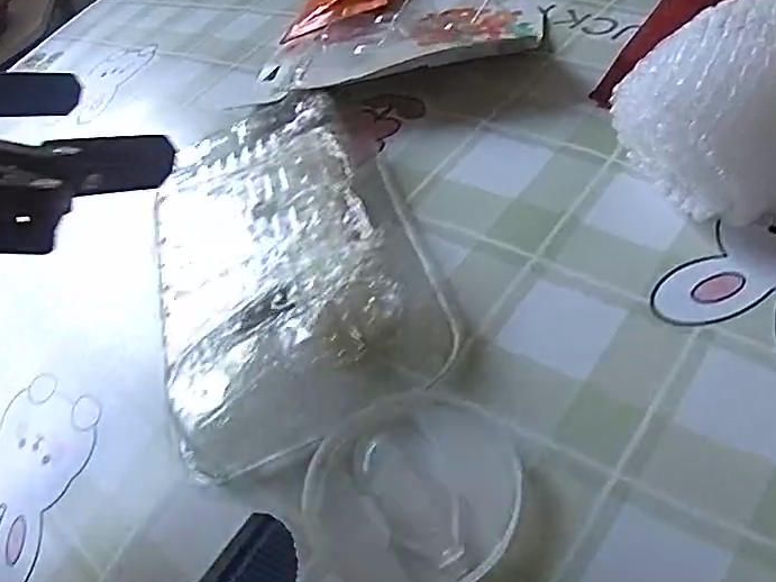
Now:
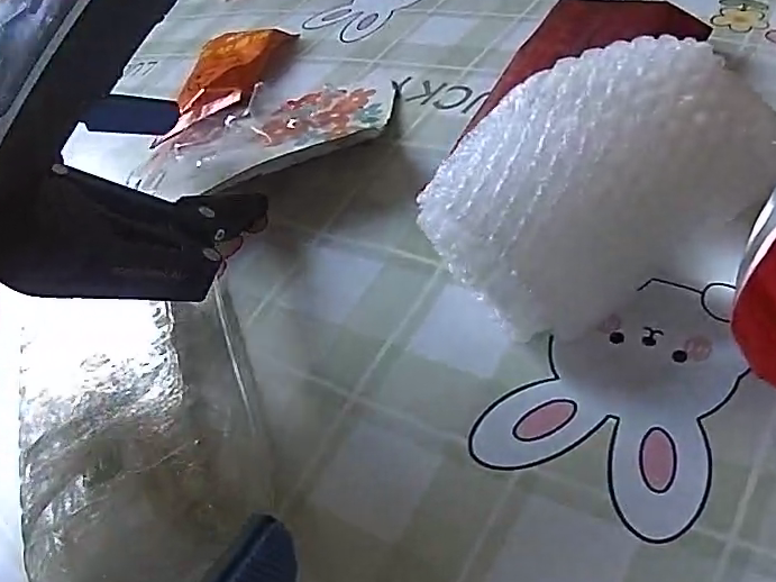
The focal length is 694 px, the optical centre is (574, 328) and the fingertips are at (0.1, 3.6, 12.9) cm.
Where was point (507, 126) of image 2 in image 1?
[701, 38]
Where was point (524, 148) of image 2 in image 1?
[719, 57]
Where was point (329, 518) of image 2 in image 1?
[516, 358]
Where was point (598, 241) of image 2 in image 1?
[773, 144]
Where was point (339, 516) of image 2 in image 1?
[526, 356]
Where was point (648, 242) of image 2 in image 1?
out of view
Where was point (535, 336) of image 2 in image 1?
[705, 220]
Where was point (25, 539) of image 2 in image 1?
[169, 375]
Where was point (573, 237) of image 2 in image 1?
[755, 137]
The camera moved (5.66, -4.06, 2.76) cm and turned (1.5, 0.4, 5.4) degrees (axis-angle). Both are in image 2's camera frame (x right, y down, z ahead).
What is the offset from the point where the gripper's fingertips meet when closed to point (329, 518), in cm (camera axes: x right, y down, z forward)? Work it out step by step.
In image 1: (516, 358)
Lens distortion: too large to triangulate
Estimated depth ≈ 20.0 cm
Right of the camera ≈ -7.6 cm
Down from the camera ≈ 5.9 cm
Offset = (right, down, depth) - fingertips = (-7.6, 5.9, 20.0) - (0.1, 3.6, 12.9) = (-7.7, 2.3, 7.1) cm
If I closed now, would that point be between the fingertips? no
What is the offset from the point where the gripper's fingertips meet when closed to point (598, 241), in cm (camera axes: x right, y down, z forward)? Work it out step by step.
In image 1: (773, 144)
Lens distortion: too large to triangulate
Estimated depth ≈ 20.7 cm
Right of the camera = (x - centre x) × depth / focal length = (598 - 574) × 20.7 / 694 = 0.7 cm
Down from the camera = (y - centre y) × depth / focal length = (241 - 328) × 20.7 / 694 = -2.6 cm
Offset = (right, down, depth) - fingertips = (0.7, -2.6, 20.7) - (0.1, 3.6, 12.9) = (0.6, -6.2, 7.8) cm
If I closed now, would that point be between the fingertips? no
